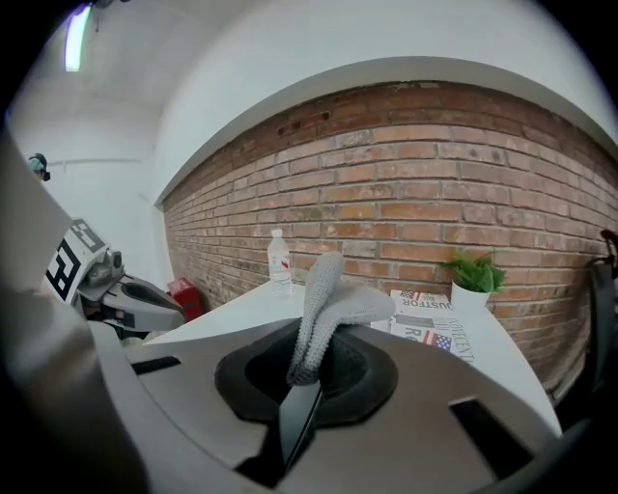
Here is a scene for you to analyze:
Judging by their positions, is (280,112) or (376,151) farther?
(280,112)

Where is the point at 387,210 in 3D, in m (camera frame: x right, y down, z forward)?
(0.222, -0.102, 0.388)

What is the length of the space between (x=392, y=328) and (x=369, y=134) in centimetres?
52.6

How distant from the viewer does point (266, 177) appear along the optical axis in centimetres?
56.8

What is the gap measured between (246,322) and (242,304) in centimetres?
10.2

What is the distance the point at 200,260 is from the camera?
1.032m

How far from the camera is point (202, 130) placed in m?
0.529

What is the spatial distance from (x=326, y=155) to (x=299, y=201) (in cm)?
18.3

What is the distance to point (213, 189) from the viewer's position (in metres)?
0.781

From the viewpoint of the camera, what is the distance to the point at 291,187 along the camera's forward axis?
522 mm

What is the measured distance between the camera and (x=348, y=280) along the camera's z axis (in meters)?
0.478

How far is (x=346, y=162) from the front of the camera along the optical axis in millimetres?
417

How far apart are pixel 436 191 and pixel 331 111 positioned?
0.429 m

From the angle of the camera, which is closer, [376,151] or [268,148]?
[376,151]

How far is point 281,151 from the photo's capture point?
1.695 ft

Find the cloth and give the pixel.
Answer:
(333, 304)

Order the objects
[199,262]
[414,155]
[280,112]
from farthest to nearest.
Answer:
[199,262] → [280,112] → [414,155]

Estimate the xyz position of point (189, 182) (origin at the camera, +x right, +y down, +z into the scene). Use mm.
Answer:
(-1023, -535, 966)
